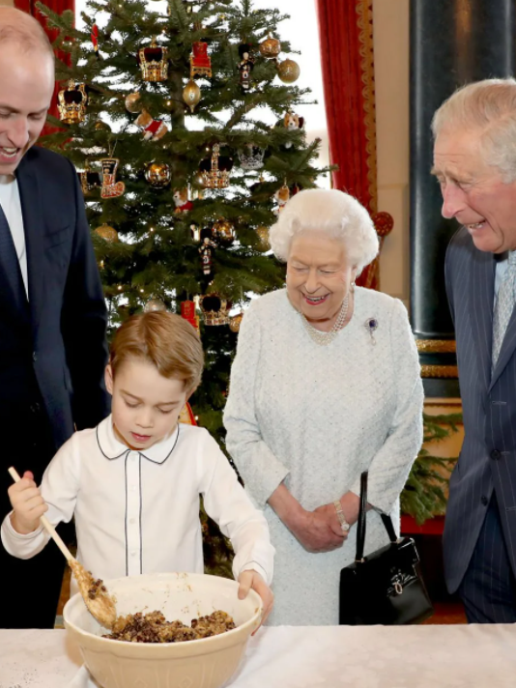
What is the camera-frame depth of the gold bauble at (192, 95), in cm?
339.5
